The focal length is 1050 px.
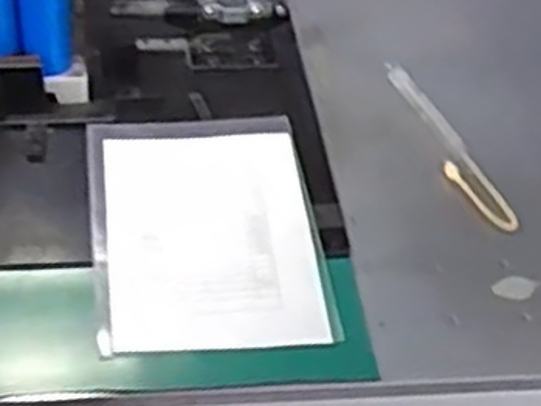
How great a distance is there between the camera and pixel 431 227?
801mm

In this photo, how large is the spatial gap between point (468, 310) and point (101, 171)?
11.40 inches

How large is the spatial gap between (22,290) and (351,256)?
9.35 inches

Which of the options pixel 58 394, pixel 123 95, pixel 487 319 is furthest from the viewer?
pixel 123 95

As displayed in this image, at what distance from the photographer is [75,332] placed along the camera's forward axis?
28.09 inches

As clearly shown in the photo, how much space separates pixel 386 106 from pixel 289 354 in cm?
28.3

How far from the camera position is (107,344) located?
708 millimetres

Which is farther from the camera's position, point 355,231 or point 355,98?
point 355,98

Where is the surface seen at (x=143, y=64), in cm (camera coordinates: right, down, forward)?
(-11.2, -12.2, 91.7)

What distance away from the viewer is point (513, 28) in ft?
3.247

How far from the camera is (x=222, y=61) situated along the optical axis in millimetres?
918

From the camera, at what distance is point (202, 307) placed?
735 millimetres

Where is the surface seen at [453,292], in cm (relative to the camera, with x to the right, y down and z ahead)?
(12.8, 6.3, 76.1)

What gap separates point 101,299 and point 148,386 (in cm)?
7.5

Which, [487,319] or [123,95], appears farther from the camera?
[123,95]

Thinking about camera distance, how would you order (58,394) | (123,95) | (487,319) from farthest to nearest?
1. (123,95)
2. (487,319)
3. (58,394)

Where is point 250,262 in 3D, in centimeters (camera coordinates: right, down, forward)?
(-1.5, 4.3, 76.0)

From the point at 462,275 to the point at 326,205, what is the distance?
112 mm

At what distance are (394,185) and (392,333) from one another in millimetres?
142

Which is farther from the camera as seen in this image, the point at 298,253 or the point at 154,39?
the point at 154,39

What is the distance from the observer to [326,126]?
2.877 ft

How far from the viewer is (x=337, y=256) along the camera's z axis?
0.771m

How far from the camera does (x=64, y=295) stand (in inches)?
28.70
